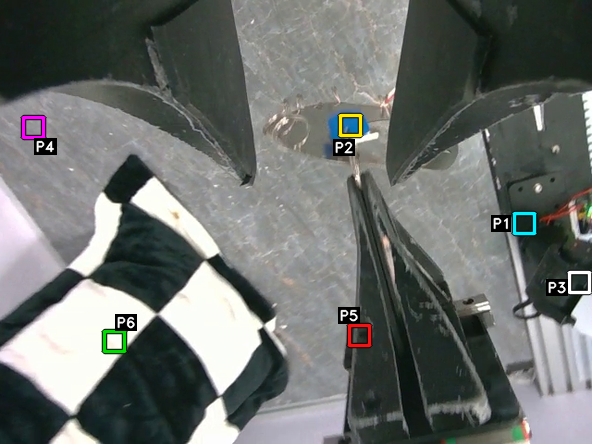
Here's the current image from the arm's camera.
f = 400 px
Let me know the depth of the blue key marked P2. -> around 0.219 m
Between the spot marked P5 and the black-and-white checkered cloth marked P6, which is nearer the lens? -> the spot marked P5
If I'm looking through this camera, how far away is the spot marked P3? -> around 0.406 m
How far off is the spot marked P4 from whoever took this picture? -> around 0.604 m
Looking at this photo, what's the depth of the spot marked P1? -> around 0.530 m
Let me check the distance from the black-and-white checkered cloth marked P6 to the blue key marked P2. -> around 0.427 m
